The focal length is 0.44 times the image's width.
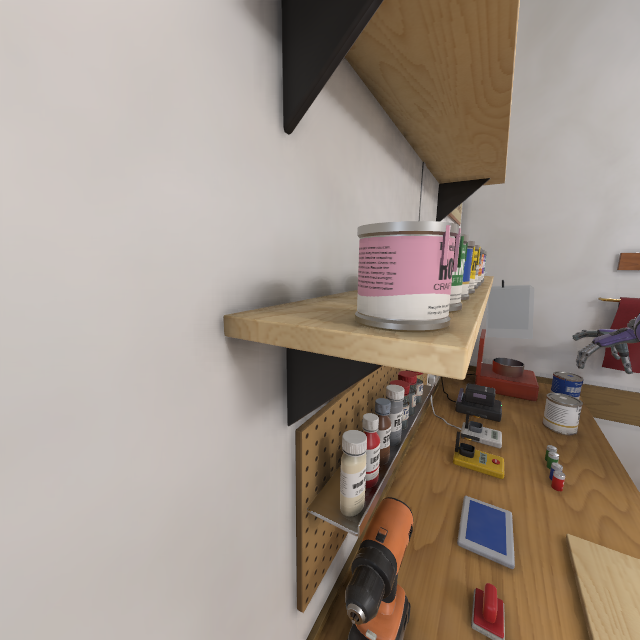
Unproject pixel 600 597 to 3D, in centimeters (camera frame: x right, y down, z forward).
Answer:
(52.3, 51.7, 55.7)

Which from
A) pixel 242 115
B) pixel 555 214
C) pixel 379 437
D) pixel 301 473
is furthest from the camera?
pixel 555 214

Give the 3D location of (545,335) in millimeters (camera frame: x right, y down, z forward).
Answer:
(1214, 83, 1610)

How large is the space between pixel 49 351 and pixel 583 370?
6.791ft

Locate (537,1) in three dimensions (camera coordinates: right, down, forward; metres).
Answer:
(1.030, -1.508, 1.416)

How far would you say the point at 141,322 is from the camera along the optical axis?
8.19 inches

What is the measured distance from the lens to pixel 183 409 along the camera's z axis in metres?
0.245

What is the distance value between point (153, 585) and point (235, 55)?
439 mm

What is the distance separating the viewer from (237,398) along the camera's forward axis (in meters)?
0.297

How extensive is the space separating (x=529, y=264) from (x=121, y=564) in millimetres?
1927

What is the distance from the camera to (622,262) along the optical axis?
1.398 meters

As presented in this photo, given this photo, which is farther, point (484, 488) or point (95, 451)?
point (484, 488)

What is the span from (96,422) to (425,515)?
82.0 centimetres

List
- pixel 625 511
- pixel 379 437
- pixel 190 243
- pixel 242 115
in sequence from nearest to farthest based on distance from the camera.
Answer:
1. pixel 190 243
2. pixel 242 115
3. pixel 379 437
4. pixel 625 511

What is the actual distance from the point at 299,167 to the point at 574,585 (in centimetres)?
91.6

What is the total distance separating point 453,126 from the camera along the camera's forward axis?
609 millimetres

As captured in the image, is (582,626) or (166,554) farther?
(582,626)

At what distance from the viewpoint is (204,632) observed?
292mm

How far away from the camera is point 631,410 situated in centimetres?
147.3

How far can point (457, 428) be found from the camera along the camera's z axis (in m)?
1.134

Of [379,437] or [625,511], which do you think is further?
[625,511]

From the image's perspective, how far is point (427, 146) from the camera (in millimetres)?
715

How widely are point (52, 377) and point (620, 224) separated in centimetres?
203.7
